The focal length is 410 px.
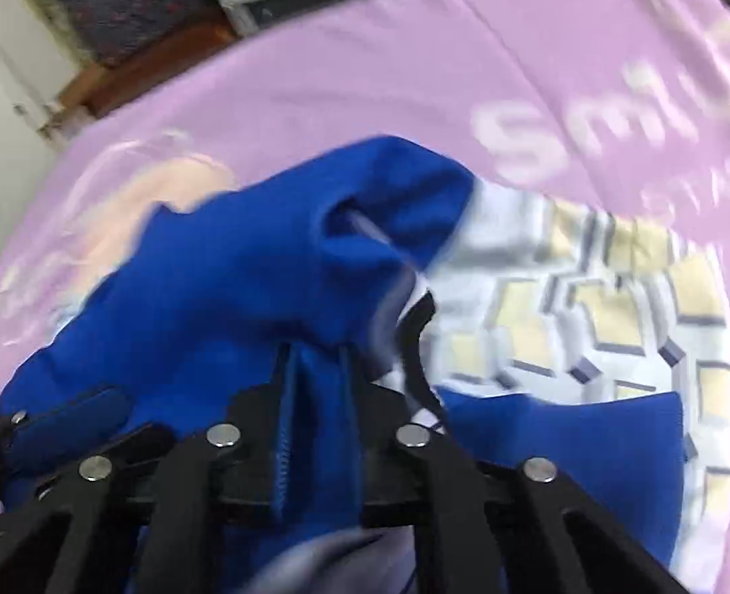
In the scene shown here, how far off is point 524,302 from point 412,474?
9.5cm

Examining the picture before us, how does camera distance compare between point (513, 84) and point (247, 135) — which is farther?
point (247, 135)

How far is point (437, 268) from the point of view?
160 mm

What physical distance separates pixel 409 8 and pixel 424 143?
23.5 centimetres

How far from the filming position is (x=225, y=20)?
0.953 metres

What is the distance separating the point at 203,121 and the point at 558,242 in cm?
34.1

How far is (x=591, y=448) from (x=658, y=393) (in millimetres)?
36

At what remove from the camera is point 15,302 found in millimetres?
306

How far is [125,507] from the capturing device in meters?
0.062

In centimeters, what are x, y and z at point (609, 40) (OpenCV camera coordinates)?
(19.2, -18.3, 22.6)

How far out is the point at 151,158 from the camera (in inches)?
13.70

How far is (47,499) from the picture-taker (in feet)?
0.167

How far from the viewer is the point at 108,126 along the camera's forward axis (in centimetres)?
46.3

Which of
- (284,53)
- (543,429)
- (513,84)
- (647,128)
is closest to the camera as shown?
(543,429)

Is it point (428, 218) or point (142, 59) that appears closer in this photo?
point (428, 218)

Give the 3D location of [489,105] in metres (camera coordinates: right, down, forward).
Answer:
(0.080, -0.115, 0.228)

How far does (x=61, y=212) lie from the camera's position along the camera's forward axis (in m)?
0.369

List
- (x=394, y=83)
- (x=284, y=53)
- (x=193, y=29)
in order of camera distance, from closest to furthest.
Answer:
(x=394, y=83), (x=284, y=53), (x=193, y=29)

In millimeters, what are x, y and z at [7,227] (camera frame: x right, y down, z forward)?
(-1058, -180, 878)

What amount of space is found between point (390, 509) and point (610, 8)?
395 mm

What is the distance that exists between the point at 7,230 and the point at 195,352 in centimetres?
126.1

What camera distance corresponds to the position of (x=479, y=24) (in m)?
0.290
